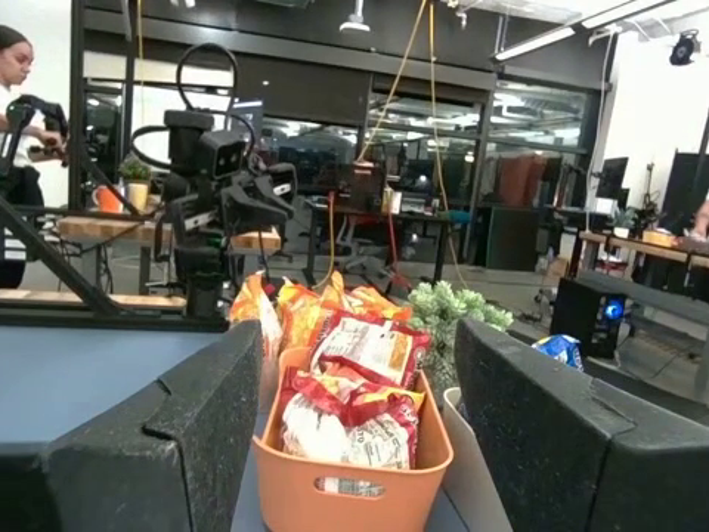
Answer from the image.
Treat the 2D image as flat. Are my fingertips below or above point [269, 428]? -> above
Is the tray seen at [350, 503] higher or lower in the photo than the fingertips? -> lower
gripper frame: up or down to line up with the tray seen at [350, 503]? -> down
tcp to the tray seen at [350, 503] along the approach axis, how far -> 14.5 cm
